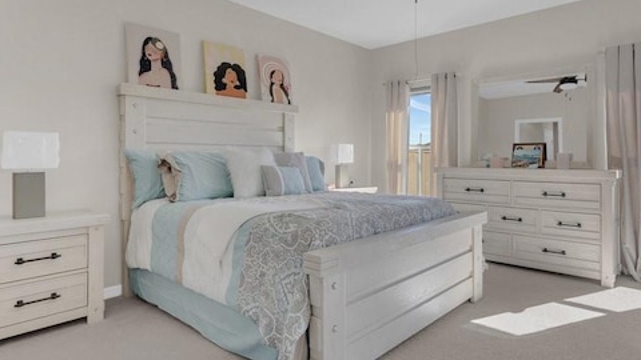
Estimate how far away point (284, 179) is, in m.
3.373
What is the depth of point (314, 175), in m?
3.967
